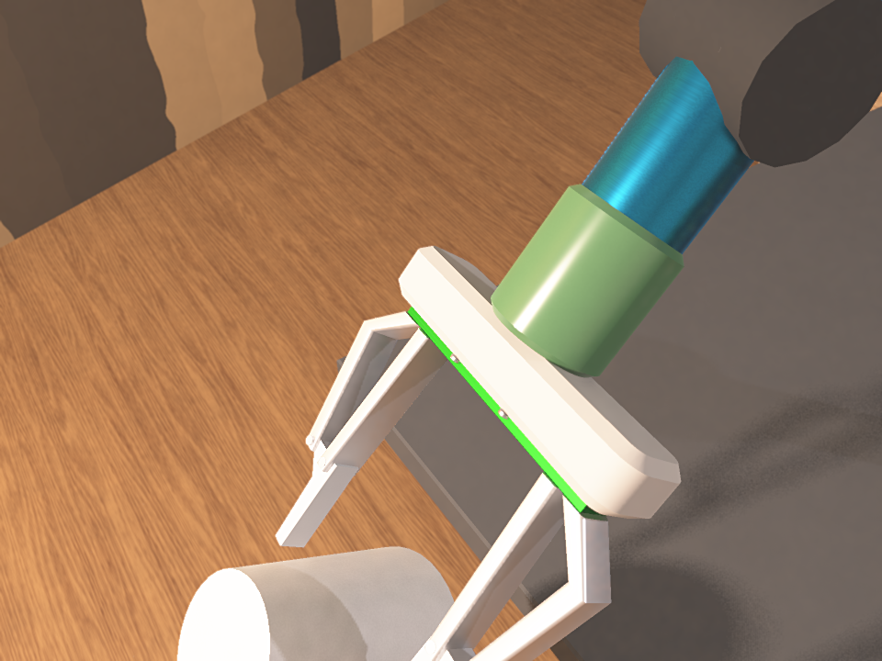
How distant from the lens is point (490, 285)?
1.077ft

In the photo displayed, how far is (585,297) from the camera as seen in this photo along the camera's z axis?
264mm

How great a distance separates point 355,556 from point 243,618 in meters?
0.063

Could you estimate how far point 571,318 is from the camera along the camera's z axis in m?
0.266

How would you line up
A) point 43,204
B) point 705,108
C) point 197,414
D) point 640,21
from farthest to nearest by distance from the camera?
1. point 43,204
2. point 197,414
3. point 640,21
4. point 705,108

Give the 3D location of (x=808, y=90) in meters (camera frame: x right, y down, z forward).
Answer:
(0.113, -0.074, 0.242)

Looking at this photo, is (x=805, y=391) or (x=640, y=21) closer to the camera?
(x=640, y=21)

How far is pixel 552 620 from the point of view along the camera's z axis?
25.2cm

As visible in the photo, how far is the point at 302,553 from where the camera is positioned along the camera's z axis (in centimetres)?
149.4

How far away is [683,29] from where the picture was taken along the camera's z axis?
256 mm

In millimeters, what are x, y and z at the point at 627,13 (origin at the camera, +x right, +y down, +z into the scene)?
(779, -1323, 3266)

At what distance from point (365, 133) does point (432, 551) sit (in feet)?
5.046

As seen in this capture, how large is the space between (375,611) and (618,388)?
33.6 centimetres

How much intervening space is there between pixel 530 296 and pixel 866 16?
0.130 meters

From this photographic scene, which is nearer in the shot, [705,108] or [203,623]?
[705,108]

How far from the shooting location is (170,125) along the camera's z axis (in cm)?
243.6

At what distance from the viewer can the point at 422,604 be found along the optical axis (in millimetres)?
337

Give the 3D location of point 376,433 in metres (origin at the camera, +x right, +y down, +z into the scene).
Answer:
(-0.029, 0.046, 0.347)

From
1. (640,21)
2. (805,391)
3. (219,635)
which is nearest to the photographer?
(640,21)

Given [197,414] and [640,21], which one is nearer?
[640,21]

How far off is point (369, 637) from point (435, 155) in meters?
2.275

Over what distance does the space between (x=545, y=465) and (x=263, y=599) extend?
0.392ft

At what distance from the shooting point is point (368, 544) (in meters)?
1.507
